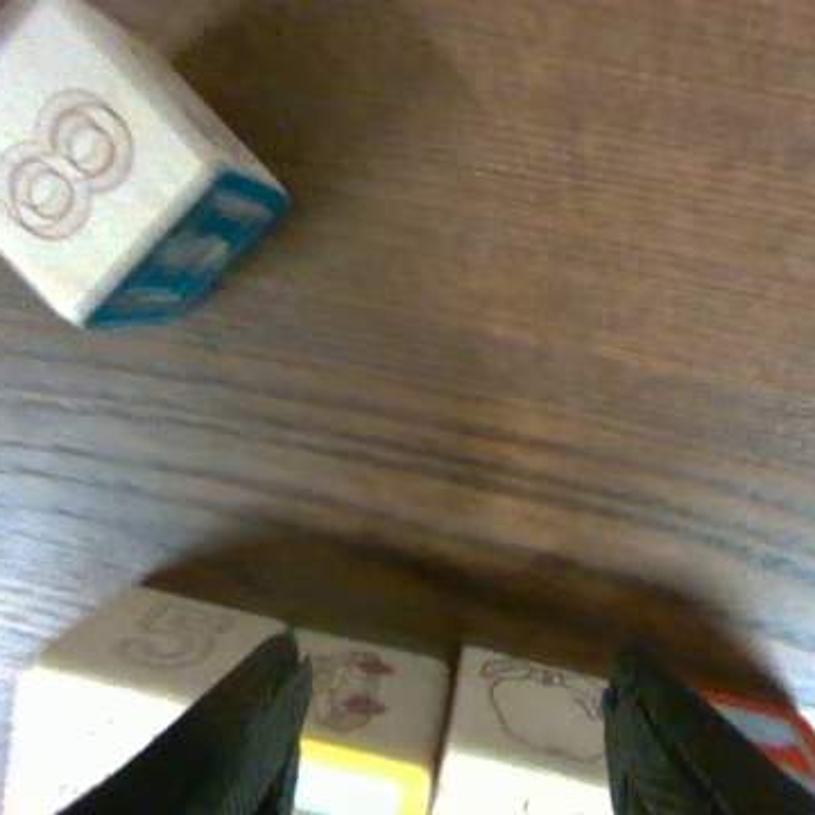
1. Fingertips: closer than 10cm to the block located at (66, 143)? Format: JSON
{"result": true}
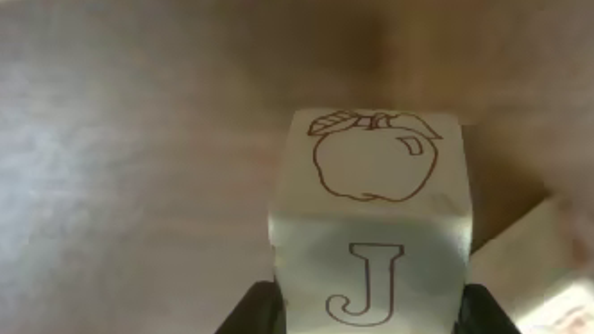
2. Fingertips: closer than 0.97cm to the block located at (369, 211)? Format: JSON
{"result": false}
